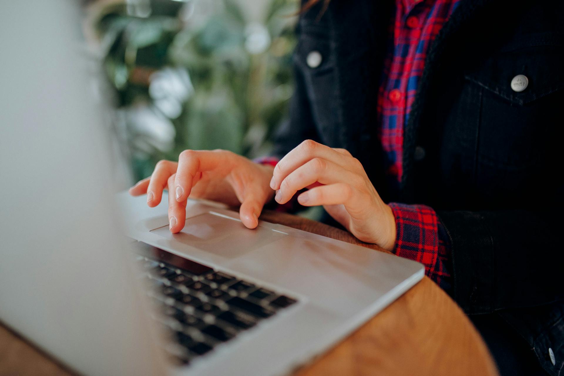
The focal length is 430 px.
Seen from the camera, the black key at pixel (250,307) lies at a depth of 338 millimetres.
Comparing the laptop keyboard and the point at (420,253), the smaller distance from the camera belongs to the laptop keyboard.
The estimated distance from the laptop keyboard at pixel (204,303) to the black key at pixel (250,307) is 37 millimetres.
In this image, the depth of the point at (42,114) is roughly 274 millimetres.
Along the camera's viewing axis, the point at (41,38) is 264 millimetres out.
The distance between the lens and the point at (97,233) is 272 millimetres.
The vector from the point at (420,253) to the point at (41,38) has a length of 430 millimetres.
